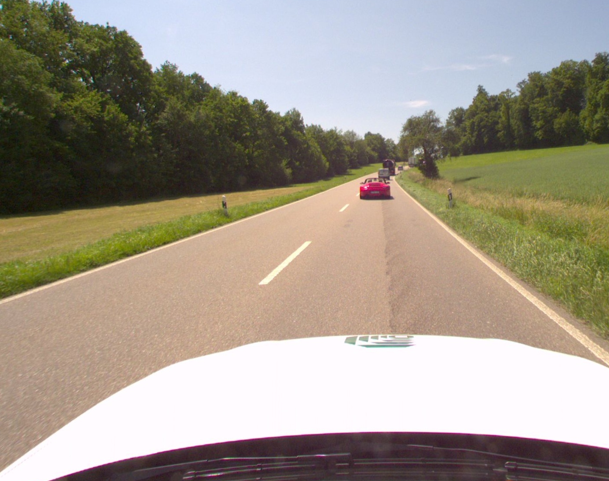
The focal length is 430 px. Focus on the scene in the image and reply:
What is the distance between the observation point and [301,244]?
962 cm

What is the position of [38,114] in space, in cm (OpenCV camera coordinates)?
(-2698, -1317, 4773)

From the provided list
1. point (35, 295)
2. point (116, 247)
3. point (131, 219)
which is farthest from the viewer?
point (131, 219)

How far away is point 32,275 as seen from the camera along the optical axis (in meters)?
7.68

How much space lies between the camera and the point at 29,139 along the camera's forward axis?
47.9 m

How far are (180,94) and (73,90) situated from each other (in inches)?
878

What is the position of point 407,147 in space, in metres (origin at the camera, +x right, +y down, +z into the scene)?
(15.97, -13.98, 62.29)

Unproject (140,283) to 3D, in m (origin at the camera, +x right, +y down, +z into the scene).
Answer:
(-2.42, 0.59, 7.20)

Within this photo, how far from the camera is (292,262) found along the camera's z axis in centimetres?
773

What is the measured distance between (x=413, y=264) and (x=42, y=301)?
210 inches

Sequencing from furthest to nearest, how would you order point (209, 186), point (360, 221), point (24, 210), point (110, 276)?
point (209, 186)
point (24, 210)
point (360, 221)
point (110, 276)

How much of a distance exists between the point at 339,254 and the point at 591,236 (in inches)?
262

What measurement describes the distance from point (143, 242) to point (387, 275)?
21.8 feet

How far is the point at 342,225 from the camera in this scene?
1314cm

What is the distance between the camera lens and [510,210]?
16.3 m

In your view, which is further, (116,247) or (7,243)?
(7,243)

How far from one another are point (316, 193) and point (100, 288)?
95.5ft

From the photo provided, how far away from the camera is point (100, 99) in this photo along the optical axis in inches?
2191

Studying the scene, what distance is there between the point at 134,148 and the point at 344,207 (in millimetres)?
45845

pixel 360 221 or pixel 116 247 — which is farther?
pixel 360 221

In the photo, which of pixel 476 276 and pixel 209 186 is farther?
pixel 209 186

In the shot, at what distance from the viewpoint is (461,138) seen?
6209 centimetres

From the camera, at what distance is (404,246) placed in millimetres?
8859
